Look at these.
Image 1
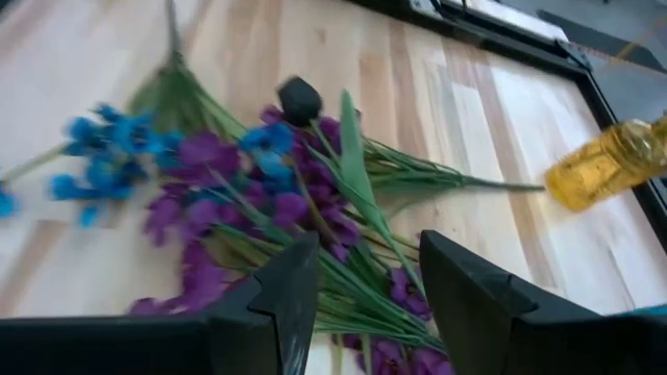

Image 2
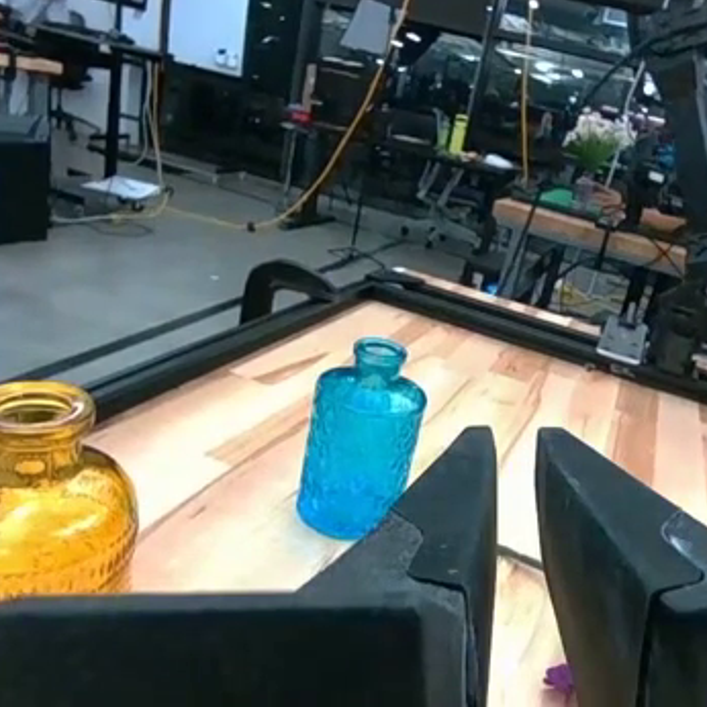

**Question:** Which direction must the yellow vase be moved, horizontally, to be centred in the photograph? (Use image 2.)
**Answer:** Right.

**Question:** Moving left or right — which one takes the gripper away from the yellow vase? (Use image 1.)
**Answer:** Left.

